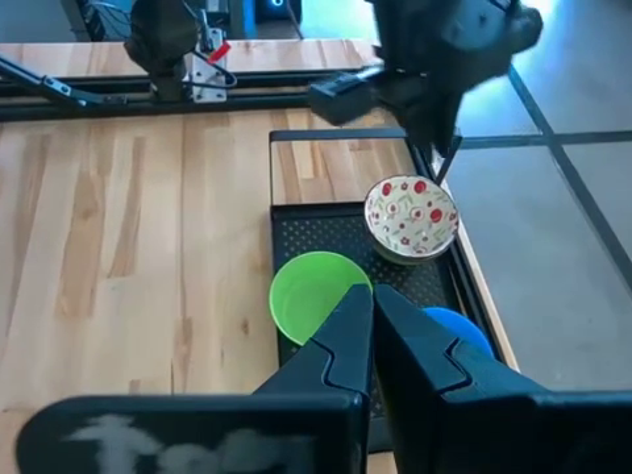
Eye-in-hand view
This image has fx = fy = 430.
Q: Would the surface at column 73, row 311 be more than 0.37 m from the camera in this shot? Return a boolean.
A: true
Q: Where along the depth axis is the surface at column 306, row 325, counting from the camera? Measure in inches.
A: 20.1 in
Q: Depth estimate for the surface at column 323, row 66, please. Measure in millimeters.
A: 784 mm
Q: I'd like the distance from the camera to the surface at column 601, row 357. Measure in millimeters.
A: 1387 mm
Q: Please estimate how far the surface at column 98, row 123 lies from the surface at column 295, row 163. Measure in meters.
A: 0.311 m
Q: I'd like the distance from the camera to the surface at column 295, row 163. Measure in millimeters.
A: 657 mm
